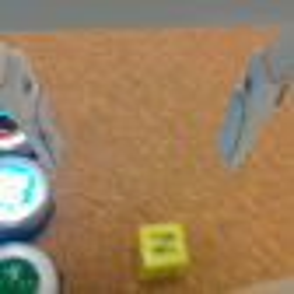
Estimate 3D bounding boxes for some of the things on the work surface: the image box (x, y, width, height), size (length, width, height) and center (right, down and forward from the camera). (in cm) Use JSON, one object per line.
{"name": "yellow cube", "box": [140, 224, 49, 56], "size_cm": [3.7, 3.6, 3.5], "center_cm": [1.2, 8.8, 30.3]}

